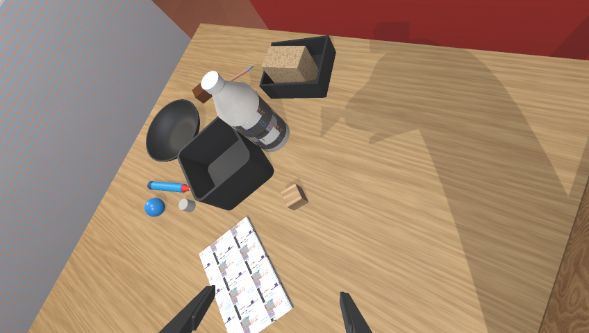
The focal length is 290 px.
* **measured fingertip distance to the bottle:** 34 centimeters.
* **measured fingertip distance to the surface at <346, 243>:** 32 centimeters.
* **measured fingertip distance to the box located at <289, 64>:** 44 centimeters.
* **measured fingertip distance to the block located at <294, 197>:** 33 centimeters.
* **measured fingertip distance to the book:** 37 centimeters.
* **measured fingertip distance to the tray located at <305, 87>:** 44 centimeters.
